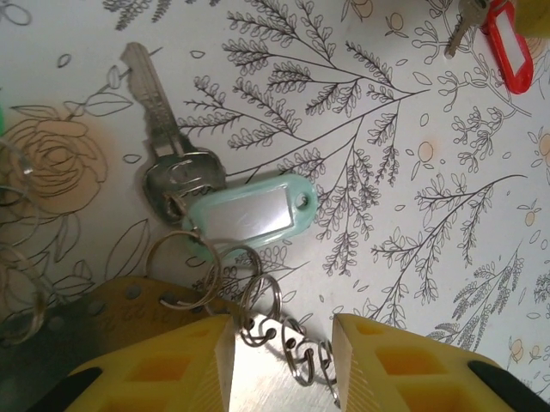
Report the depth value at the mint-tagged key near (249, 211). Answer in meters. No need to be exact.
0.11 m.
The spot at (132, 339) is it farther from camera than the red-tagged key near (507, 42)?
No.
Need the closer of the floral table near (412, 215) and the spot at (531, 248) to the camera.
The floral table near (412, 215).
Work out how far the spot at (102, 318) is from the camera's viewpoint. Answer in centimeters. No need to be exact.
10 cm.
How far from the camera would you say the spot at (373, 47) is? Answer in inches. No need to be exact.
5 in.
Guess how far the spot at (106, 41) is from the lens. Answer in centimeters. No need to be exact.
9 cm.
